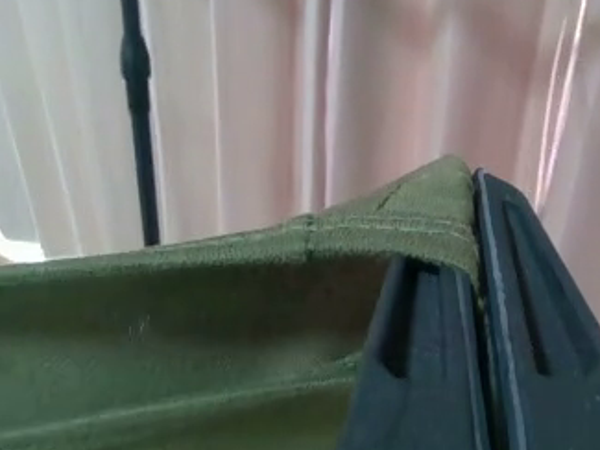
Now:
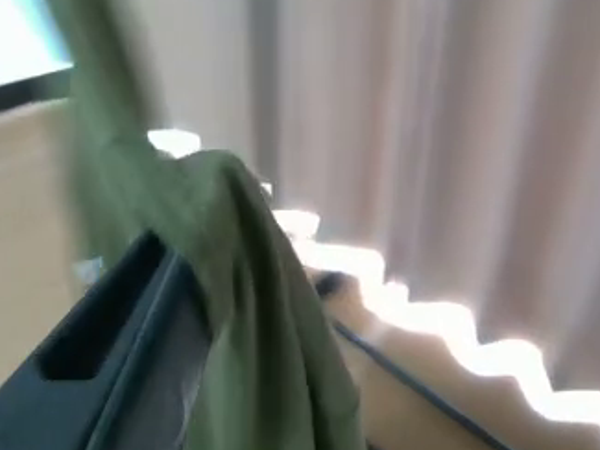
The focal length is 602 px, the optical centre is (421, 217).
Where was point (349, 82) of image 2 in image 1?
[248, 216]
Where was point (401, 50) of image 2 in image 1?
[299, 183]
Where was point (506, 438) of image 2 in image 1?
out of view
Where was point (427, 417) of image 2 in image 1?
out of view
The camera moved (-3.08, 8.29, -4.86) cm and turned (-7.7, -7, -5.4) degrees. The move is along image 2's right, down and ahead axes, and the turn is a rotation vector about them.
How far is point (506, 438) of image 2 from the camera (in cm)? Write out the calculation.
Match in image 1: out of view, so can't triangulate
Depth by eye ~ 105.9 cm
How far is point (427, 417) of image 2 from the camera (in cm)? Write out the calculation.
Match in image 1: out of view, so can't triangulate
Depth by eye ~ 108.3 cm
